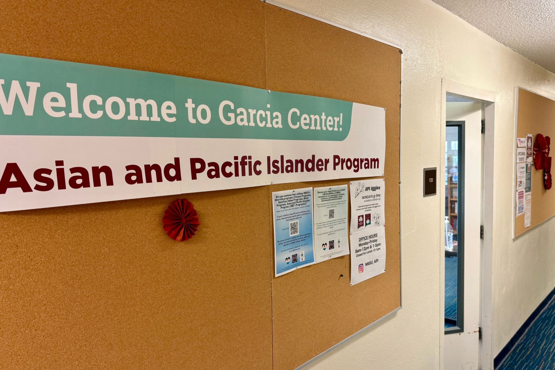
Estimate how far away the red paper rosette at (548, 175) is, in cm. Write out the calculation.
Endpoints: (547, 156), (547, 189)
Physical size: about 35.6 cm
Apparent size = 189 - 156 = 33 px
Focal length: about 320 px
Distance = focal length * physical size / apparent size = 320 * 35.6 / 33 = 345.2 cm
